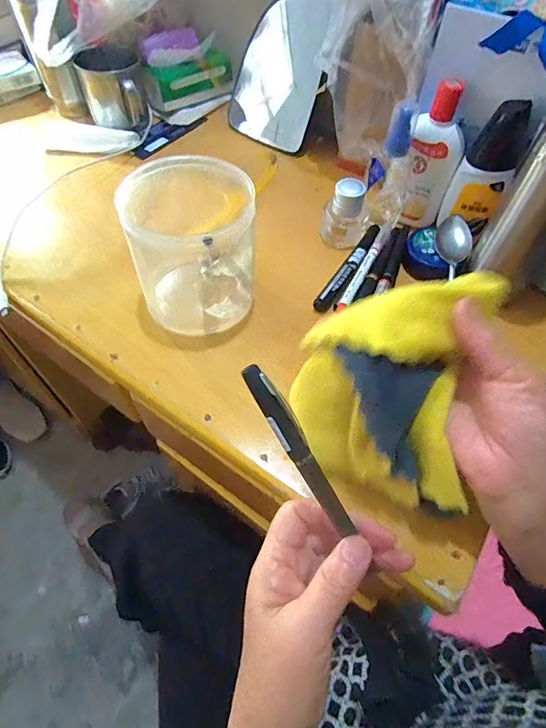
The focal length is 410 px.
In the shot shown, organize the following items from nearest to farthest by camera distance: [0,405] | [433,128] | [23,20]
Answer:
1. [433,128]
2. [23,20]
3. [0,405]

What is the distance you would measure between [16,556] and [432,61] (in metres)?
1.228

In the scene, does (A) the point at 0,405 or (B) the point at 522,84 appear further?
(A) the point at 0,405

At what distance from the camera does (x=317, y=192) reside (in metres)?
0.540

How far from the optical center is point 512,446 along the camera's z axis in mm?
241

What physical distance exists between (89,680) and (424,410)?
98.9 cm

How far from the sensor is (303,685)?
21.1 cm

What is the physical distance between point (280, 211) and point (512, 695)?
1.634ft

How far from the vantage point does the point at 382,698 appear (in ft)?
1.128

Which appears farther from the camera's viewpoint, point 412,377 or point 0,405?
point 0,405

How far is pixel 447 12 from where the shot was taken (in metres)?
0.371

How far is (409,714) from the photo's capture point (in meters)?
0.333

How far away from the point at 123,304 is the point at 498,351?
13.46 inches

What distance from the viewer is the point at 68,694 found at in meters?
0.848

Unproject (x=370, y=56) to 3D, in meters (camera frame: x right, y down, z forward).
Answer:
(0.106, -0.334, 0.444)

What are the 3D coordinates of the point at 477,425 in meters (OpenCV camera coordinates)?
(0.132, 0.040, 0.263)

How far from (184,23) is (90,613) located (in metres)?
1.156

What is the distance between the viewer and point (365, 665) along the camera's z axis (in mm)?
366

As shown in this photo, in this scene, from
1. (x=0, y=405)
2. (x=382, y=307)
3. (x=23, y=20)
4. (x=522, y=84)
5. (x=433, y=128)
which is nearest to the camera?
(x=382, y=307)

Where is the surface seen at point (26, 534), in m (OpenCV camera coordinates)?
(-0.607, 0.418, 1.005)

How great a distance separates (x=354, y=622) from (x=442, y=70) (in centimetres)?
55.1

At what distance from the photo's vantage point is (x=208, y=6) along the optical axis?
591mm

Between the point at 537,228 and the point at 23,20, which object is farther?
the point at 23,20
